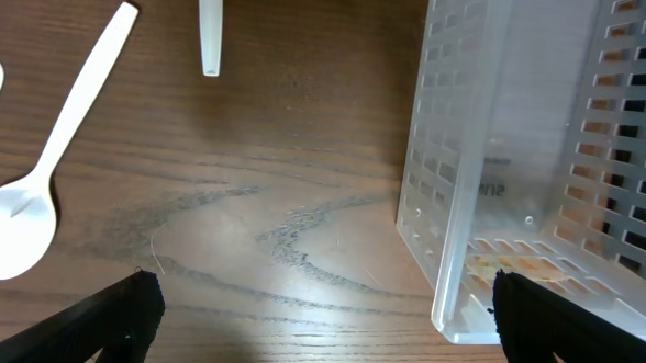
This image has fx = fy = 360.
Input: If I poke the spoon at column 17, row 218 on its right side, will it slide toward the centre of the photo?
Output: no
Input: Compared with the left side of the image, does the right side show more or less of the spoon at column 17, row 218?
Output: less
